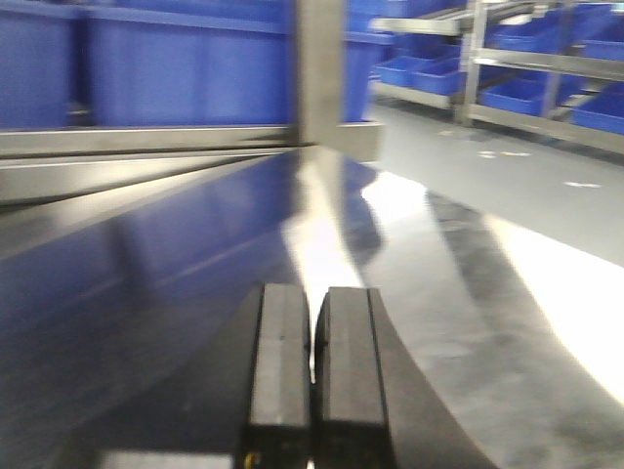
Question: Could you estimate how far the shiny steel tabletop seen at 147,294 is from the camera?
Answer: 35 centimeters

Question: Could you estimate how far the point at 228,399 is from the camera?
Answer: 7 centimeters

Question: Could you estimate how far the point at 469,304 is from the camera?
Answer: 35 centimeters

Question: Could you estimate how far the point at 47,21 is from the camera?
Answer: 58 centimeters

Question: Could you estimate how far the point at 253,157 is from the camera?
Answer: 68 centimeters

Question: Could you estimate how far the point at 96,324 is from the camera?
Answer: 32 centimeters

